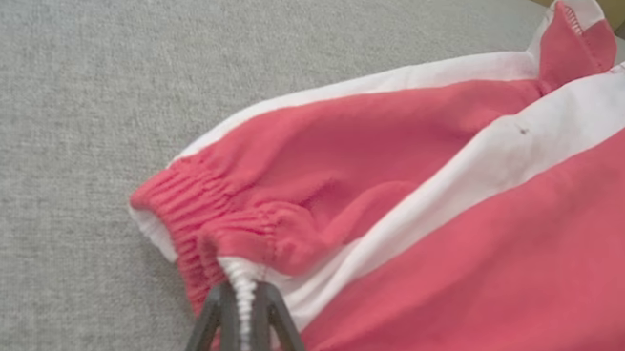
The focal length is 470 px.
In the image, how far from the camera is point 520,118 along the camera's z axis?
0.631 ft

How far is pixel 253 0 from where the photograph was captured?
0.724 feet

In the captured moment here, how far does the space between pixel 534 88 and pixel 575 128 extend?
1.67 inches

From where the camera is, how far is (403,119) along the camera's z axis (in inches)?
6.96

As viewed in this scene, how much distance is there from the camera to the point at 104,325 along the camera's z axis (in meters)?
0.098

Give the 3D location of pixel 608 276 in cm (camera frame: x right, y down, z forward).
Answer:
(9.7, 3.4, 16.3)

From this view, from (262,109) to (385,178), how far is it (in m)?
0.047

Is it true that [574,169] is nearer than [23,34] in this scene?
No

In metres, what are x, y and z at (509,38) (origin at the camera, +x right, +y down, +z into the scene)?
(0.121, -0.084, 0.328)

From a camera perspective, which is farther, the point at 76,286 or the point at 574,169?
the point at 574,169

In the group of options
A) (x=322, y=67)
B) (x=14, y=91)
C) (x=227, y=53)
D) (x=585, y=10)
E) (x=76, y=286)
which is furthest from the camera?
(x=585, y=10)

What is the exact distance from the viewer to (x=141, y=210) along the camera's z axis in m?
0.113

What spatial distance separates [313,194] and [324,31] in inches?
4.41

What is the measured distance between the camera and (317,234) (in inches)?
4.91

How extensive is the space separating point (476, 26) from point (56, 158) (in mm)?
272

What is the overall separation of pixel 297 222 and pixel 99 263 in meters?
0.050

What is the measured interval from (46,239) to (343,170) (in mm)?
90

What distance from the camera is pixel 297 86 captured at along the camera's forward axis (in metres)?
0.188

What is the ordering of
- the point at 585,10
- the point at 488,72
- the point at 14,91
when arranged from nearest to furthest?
the point at 14,91 → the point at 488,72 → the point at 585,10

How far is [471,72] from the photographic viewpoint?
23.5 centimetres

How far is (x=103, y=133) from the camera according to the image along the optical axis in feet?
0.436

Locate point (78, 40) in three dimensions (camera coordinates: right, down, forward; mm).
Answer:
(-78, -45, 155)

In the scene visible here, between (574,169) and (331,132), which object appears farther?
(574,169)
